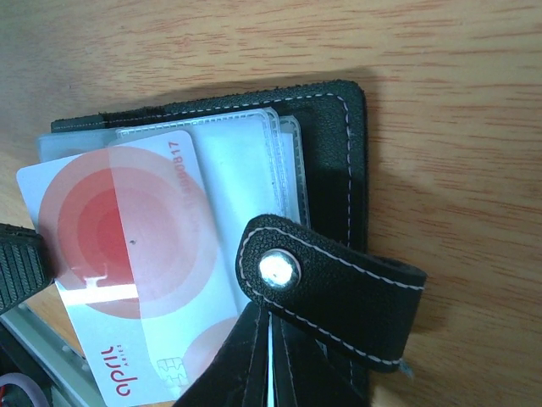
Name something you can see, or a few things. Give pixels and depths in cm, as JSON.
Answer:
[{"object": "red-blotched card", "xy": [118, 280], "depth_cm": 10.3}]

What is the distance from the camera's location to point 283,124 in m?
0.081

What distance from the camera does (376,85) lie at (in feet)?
0.242

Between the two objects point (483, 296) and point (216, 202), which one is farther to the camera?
point (216, 202)

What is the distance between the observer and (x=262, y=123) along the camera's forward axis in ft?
0.267

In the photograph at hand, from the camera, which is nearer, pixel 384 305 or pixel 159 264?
pixel 384 305

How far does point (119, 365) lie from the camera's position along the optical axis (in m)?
0.112

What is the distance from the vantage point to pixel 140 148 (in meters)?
0.094

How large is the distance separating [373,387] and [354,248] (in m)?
0.040

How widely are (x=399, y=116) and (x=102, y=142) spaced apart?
8.9 centimetres

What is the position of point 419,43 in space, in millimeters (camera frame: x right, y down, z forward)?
(31, -32, 67)

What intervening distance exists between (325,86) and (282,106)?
12 millimetres

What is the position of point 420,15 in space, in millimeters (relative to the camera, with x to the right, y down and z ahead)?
(30, -37, 66)

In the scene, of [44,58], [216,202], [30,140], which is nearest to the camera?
[216,202]

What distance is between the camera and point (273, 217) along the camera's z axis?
75 millimetres

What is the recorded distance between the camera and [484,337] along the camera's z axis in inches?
2.77

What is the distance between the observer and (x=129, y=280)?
10.3 cm

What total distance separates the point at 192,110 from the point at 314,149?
0.039m
